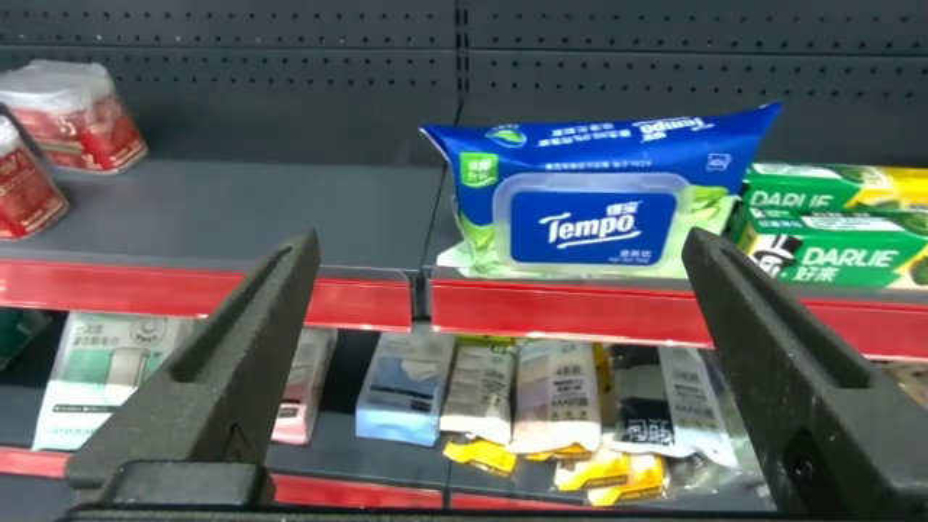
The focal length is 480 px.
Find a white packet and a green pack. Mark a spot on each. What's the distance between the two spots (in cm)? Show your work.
White packet: pixel (556, 392), depth ≈ 65.2 cm
Green pack: pixel (862, 248), depth ≈ 28.5 cm
Difference across the image ≈ 21.7 cm
Depth difference = 65.2 - 28.5 = 36.7 cm
Distance = √(difference across the image² + depth difference²) = √(21.7² + 36.7²) = 42.6 cm
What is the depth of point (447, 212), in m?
0.39
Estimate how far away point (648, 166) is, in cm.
25.8
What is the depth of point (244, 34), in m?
0.53
